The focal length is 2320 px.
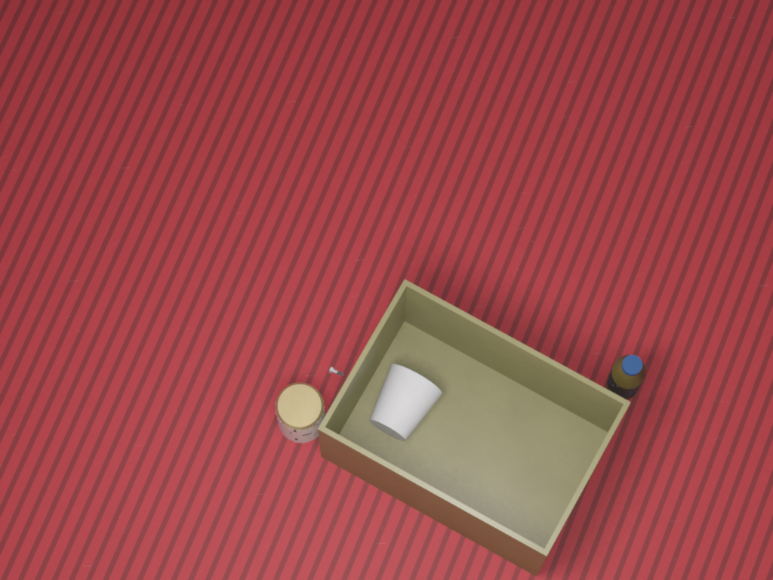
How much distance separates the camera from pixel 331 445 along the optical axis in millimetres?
3464

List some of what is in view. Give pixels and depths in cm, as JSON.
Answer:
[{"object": "bottle", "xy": [626, 376], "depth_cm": 351.8}, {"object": "can", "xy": [300, 411], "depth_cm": 351.3}]

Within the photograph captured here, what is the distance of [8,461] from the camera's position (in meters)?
3.603

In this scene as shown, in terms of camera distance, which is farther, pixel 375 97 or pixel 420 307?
pixel 375 97

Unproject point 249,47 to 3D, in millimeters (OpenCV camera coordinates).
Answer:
(-223, -395, 3778)

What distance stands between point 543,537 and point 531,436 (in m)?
0.158

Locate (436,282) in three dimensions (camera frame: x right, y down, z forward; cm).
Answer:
(7.9, -1.3, 368.0)

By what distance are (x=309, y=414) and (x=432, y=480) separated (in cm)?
23.1

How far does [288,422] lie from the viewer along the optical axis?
3.509m

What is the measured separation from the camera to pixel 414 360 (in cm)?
364.4

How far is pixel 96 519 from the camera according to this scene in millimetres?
3581

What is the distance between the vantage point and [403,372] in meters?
3.551

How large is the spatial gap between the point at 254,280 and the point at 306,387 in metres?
0.242

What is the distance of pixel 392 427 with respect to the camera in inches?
139.31

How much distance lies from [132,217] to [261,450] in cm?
43.2

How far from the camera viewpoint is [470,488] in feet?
11.790

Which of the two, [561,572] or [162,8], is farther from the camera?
[162,8]
